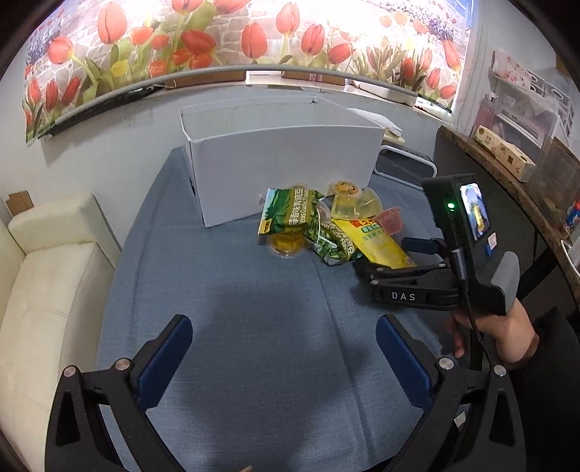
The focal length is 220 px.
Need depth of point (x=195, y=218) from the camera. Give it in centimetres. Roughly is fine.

About 29 centimetres.

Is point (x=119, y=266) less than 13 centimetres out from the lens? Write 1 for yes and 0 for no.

0

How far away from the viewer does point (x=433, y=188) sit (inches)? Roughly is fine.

About 5 inches.

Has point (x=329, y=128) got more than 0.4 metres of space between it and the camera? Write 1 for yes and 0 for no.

0

